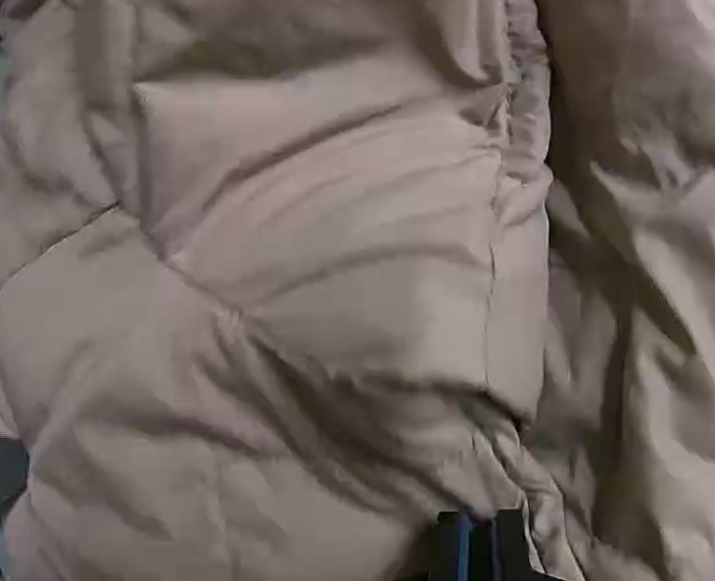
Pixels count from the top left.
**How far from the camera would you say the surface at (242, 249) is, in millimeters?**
~129 millimeters

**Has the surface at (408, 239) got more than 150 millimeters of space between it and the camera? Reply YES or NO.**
NO

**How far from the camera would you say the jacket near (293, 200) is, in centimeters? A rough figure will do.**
~13 centimeters

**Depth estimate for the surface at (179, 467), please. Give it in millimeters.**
~127 millimeters

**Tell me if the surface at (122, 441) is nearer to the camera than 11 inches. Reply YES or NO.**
YES

